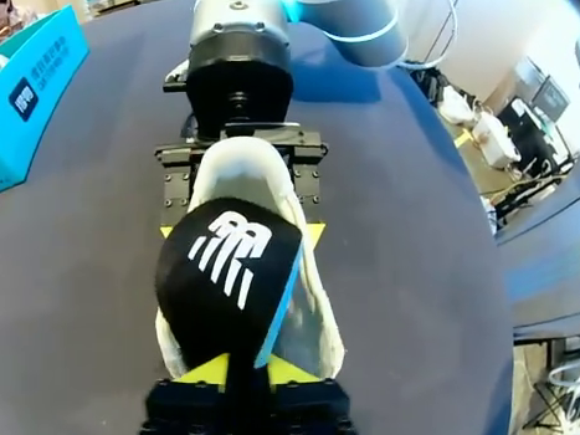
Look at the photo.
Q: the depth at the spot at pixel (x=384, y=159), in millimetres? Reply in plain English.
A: Looking through the camera, the spot at pixel (x=384, y=159) is about 307 millimetres away.
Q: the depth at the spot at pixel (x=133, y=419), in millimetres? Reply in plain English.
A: Looking through the camera, the spot at pixel (x=133, y=419) is about 143 millimetres away.
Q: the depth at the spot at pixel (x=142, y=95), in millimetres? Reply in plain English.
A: Looking through the camera, the spot at pixel (x=142, y=95) is about 299 millimetres away.
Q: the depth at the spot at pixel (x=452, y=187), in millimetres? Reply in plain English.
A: Looking through the camera, the spot at pixel (x=452, y=187) is about 316 millimetres away.
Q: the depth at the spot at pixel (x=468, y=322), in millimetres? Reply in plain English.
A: Looking through the camera, the spot at pixel (x=468, y=322) is about 236 millimetres away.
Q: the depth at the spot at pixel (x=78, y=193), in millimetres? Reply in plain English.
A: Looking through the camera, the spot at pixel (x=78, y=193) is about 222 millimetres away.
